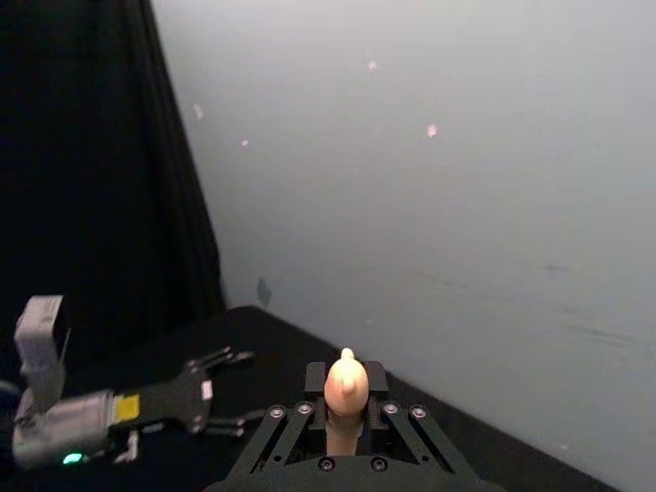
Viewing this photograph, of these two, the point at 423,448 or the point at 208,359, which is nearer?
the point at 423,448

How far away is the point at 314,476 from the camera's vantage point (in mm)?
95

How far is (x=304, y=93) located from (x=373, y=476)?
0.569 meters

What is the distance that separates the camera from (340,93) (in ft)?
1.752

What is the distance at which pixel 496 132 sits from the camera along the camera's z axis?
389 mm

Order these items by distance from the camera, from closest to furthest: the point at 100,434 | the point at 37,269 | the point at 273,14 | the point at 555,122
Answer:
the point at 555,122, the point at 100,434, the point at 273,14, the point at 37,269

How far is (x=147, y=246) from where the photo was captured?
943 millimetres

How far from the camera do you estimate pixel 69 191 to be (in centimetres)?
83.9

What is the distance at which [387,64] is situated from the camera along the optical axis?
46.2cm

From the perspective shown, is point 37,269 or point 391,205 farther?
point 37,269

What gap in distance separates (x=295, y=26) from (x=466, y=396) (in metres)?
0.551

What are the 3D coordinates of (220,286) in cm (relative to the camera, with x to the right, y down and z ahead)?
(-27.7, 10.6, 106.2)

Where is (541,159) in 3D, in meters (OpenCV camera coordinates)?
(0.196, -0.079, 0.364)

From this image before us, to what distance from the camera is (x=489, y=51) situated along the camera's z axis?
14.62 inches

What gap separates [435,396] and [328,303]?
0.762ft

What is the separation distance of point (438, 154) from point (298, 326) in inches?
18.83

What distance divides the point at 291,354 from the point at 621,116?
0.575 meters

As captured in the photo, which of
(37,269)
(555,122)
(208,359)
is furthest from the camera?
(37,269)

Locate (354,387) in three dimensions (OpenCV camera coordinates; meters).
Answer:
(0.010, 0.049, 0.138)

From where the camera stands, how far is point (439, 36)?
0.405 metres

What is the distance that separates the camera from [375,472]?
0.096 metres

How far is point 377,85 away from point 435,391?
1.347 feet

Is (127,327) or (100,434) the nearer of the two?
(100,434)
